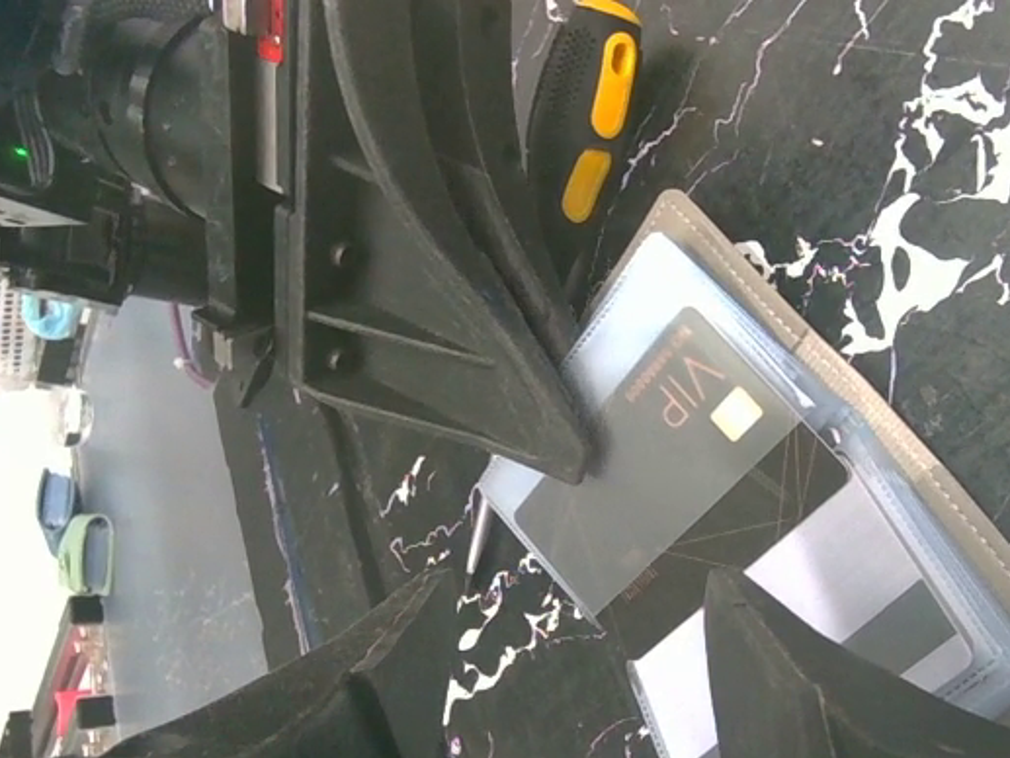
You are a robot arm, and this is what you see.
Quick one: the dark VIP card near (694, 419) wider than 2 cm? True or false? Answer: true
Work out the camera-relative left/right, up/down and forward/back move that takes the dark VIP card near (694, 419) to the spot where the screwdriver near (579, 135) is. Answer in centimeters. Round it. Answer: 3 cm to the left / 9 cm up / 5 cm forward
